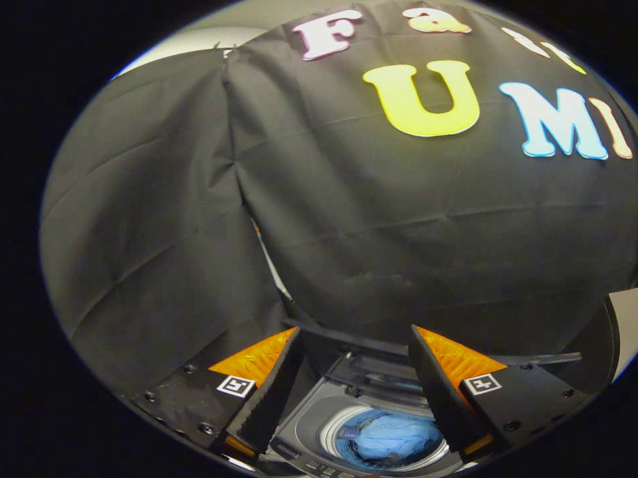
Prompt: Depth to the black cloth wall at (393, 232), please. Measure in inches. Number only.
Response: 25.3

Prompt: depth from camera for point (522, 187)
Measure in inches. Number only.
Response: 16.1

Prompt: Depth reading at point (355, 157)? Measure in inches. Number only.
Response: 23.3

Prompt: How far from the camera would you say point (302, 113) is? Measure in inches. Number only.
Response: 22.4

Prompt: Need to know the nearer one: point (191, 285) or point (450, 312).
Response: point (191, 285)

Prompt: What is the distance between the camera and point (315, 170)? Measure in inches. Number only.
Response: 24.7

Prompt: Tell me the distance from the viewpoint to point (387, 201). Measure in inches. Number only.
Response: 24.1

Prompt: Compute the norm of the vector from the black cloth wall at (393, 232) to point (191, 285). Measure in inches. Number only.
Response: 25.3

